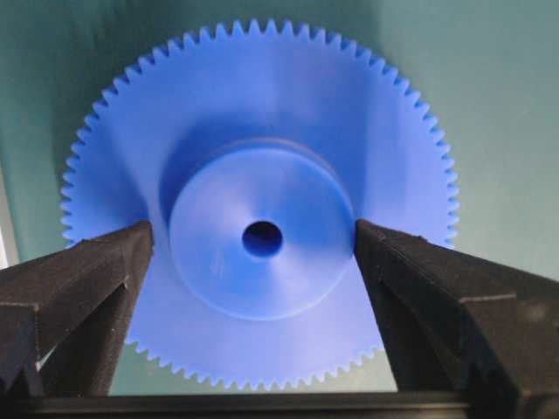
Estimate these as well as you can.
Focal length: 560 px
1. Relative to the camera, is the spot at pixel (247, 277) farther off than the spot at pixel (511, 161)?
no
2. Does the camera see the spot at pixel (217, 62) at a greater distance than the spot at pixel (472, 360)?
yes
3. What's the range from the camera to the spot at pixel (131, 26)?
Roughly 17.2 cm.
4. Is the gap between the camera and the spot at pixel (212, 366) smaller than 40 cm?
yes
